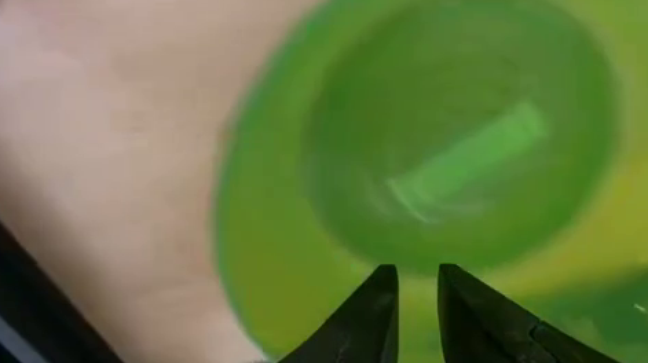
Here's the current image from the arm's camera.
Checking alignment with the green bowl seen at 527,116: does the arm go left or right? From what I can see, right.
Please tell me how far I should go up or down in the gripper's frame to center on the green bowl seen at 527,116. Move the gripper 1.4 in up.
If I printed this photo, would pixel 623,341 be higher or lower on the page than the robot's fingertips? In the photo, pixel 623,341 appears lower than the robot's fingertips.
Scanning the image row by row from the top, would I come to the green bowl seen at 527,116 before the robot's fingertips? Yes.
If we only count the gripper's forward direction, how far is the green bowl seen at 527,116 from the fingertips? Close to 1.3 in.
